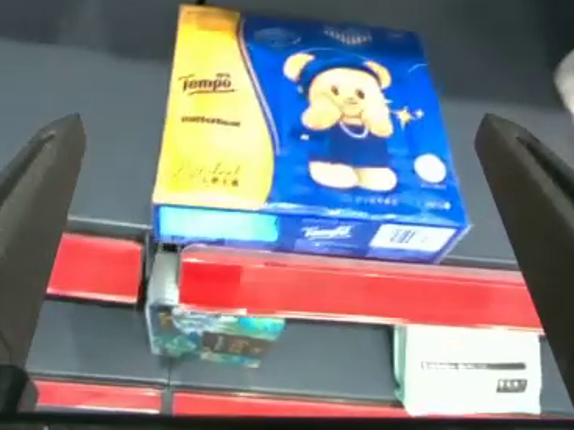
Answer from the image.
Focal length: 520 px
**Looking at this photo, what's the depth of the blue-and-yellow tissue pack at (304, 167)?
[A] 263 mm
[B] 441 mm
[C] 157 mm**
[A]

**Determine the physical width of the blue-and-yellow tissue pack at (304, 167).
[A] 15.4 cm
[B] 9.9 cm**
[A]

